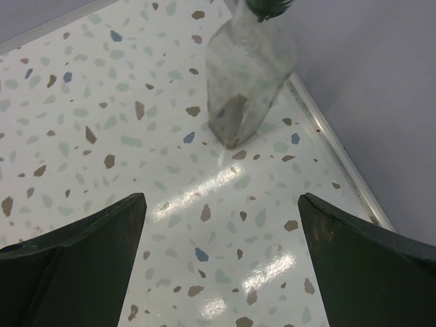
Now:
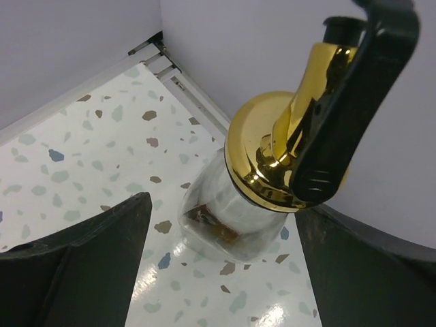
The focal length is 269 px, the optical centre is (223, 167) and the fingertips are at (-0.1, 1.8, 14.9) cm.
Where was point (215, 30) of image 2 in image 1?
out of view
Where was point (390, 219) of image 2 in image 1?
[393, 137]
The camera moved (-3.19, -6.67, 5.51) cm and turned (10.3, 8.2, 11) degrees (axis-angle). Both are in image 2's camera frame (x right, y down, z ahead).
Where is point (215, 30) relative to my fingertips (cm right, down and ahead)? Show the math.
Match in image 1: out of view, so can't triangulate
Depth by eye ≈ 31.9 cm
Right of the camera ≈ -0.9 cm
Down from the camera ≈ -16.4 cm
From the fingertips = (right, down, depth) − fingertips = (-0.9, -16.4, 31.9) − (-0.1, 1.8, 14.9) = (-0.8, -18.2, 17.0) cm
Would the fingertips close on that exact spot? no
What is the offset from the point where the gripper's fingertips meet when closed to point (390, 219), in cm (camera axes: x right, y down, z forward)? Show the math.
Match in image 1: (393, 137)
Lens distortion: small
Without the rotation = (393, 137) rotated by (-10.3, -8.2, -11) degrees = (338, 160)
Disparity in y = 160 − 219 = -59 px
Pixels from centre = 160 − 167 = -7 px
Depth = (focal length × move down − pixels from centre × move ahead) / disparity = (269 × (-6.67) − (-7) × 5.51) / (-59) = (-1794.23 − (-38.57)) / (-59) = -1755.66 / (-59) = 29.8 cm
Right of the camera ≈ 18.8 cm
Down from the camera ≈ 5.8 cm
From the fingertips = (right, down, depth) − fingertips = (18.8, 5.8, 29.8) − (-0.1, 1.8, 14.9) = (18.9, 4.0, 14.9) cm
Would the fingertips close on that exact spot? no
